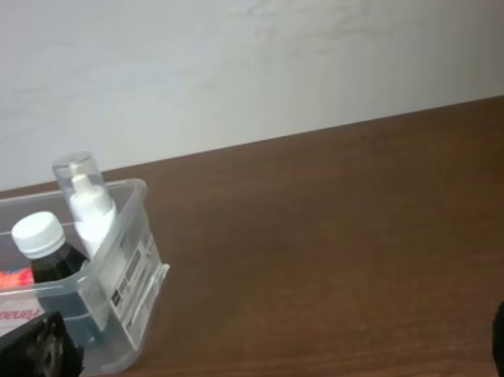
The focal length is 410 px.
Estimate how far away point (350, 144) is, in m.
0.556
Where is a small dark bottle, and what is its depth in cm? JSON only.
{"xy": [56, 259], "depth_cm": 29.7}
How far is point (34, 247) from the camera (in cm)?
28.9
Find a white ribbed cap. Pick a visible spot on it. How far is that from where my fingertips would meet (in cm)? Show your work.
Where the fingertips would meet: at (263, 334), depth ≈ 9.5 cm
White ribbed cap: at (38, 236), depth ≈ 28.8 cm
Forward = object depth - fingertip depth = 28.8 - 9.5 = 19.3 cm
Right of the fingertips ≈ -15.9 cm
Down from the fingertips ≈ 0.2 cm
Total distance = √(forward² + right² + down²) = √(19.3² + (-15.9)² + 0.2²) = 25.0 cm
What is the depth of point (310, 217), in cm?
42.7
